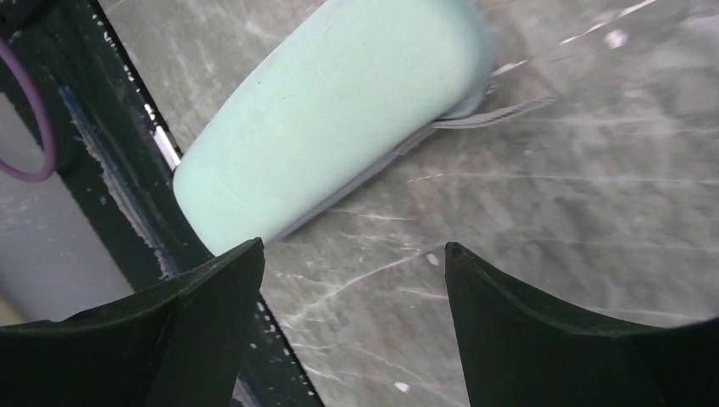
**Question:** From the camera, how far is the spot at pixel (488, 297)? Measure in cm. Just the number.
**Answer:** 9.4

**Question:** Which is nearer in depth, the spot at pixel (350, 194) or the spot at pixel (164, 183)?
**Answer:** spot at pixel (350, 194)

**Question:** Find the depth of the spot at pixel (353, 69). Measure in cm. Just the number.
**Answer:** 14.9

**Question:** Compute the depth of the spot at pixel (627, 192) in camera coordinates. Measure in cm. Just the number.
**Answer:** 18.1

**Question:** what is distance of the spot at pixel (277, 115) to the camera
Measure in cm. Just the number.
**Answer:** 16.4

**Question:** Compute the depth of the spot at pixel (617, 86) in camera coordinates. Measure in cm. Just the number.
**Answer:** 16.8

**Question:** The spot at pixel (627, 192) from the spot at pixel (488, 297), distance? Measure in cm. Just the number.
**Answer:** 13.4

